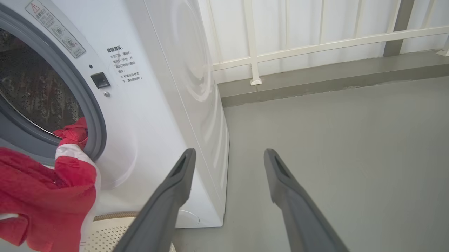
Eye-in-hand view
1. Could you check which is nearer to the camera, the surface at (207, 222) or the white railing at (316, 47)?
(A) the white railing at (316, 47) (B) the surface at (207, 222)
(B)
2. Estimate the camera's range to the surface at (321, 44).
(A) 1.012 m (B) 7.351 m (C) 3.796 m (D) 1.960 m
(A)
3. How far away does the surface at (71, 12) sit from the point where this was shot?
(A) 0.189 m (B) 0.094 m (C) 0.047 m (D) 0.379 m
(A)
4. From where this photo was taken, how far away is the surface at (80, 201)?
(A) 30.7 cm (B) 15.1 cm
(A)
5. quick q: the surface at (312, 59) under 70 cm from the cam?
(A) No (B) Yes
(A)
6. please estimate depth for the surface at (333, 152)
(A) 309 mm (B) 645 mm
(B)
